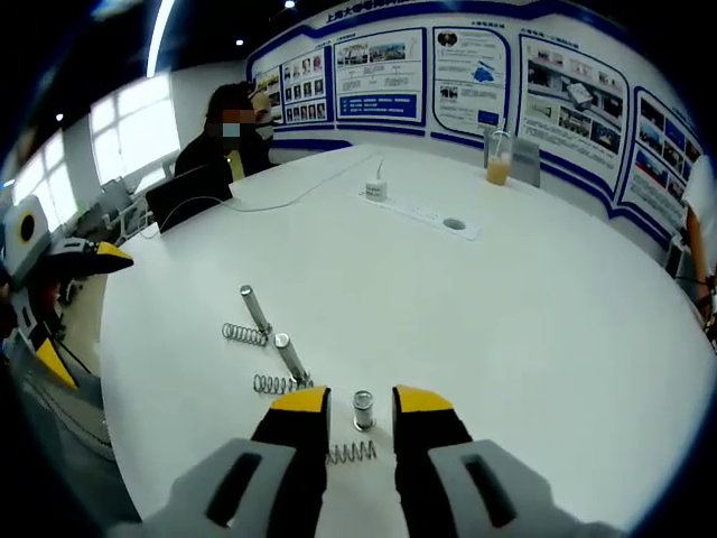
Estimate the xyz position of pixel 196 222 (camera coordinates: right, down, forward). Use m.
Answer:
(-0.395, -0.130, 0.449)

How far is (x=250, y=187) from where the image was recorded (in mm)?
590

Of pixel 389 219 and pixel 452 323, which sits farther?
pixel 389 219

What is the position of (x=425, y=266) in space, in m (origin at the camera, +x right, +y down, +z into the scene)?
(0.082, -0.014, 0.301)

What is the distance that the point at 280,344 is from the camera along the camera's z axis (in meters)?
0.15

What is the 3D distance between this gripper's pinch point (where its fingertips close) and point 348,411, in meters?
0.06

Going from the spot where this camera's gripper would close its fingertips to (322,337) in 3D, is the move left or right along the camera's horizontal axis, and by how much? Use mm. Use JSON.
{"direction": "left", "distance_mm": 43}

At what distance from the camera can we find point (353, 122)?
2.29 metres

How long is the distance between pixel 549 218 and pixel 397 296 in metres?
0.52

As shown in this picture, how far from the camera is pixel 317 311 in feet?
0.80

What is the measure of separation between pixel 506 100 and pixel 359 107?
1573 millimetres

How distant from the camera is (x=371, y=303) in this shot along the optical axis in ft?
0.83

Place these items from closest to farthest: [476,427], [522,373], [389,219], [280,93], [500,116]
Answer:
[476,427], [522,373], [389,219], [500,116], [280,93]

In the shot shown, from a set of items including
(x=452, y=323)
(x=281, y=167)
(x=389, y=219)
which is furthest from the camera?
(x=281, y=167)

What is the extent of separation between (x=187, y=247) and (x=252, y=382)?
13.31 inches

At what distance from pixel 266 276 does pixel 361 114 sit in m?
2.60

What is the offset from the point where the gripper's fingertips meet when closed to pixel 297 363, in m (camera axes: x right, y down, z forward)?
(-0.054, 0.004, 0.041)

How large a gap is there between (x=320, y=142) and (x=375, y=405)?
331.1 centimetres

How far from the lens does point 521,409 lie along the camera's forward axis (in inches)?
5.81

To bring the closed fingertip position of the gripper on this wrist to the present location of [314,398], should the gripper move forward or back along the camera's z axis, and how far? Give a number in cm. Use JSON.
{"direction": "back", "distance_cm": 4.0}

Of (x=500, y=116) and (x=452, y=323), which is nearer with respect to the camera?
(x=452, y=323)

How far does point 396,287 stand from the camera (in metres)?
0.27

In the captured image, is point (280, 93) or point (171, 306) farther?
point (280, 93)

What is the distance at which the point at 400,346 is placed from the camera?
210mm

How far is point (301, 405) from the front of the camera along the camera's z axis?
3.15 inches

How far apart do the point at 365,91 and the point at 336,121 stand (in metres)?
0.60

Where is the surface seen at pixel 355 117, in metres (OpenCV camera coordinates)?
(-0.080, -1.817, 2.229)
